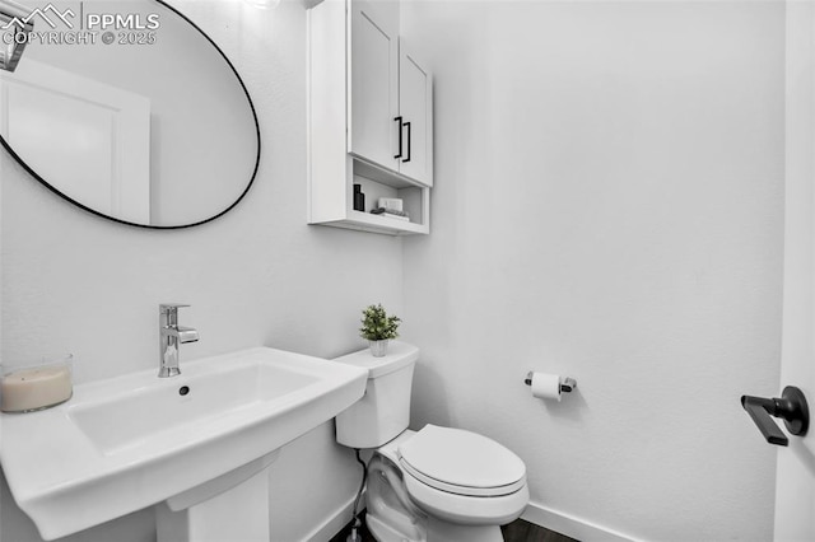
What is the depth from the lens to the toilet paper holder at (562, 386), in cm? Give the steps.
Opposite edges: (524, 378), (576, 387)
Actual span parallel to the image plane: about 21.5 cm
Span in the image = sqrt((576 - 524)^2 + (387 - 378)^2) = 53 px
Focal length: about 350 px
Depth = focal length * actual span / span in the image = 350 * 21.5 / 53 = 142.0 cm
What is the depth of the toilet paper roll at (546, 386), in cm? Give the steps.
Opposite edges: (530, 387), (560, 387)
Actual span parallel to the image plane: about 12.3 cm
Span in the image = 560 - 530 = 30 px
Depth = focal length * actual span / span in the image = 350 * 12.3 / 30 = 143.5 cm
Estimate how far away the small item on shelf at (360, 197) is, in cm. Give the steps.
Opposite edges: (358, 183), (359, 211)
Actual span parallel to the image plane: about 11.1 cm
Span in the image = sqrt((359 - 358)^2 + (211 - 183)^2) = 28 px
Depth = focal length * actual span / span in the image = 350 * 11.1 / 28 = 138.8 cm
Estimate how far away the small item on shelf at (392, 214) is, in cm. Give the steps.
Opposite edges: (370, 210), (410, 218)
Actual span parallel to the image plane: about 17.8 cm
Span in the image = sqrt((410 - 370)^2 + (218 - 210)^2) = 41 px
Depth = focal length * actual span / span in the image = 350 * 17.8 / 41 = 152.0 cm
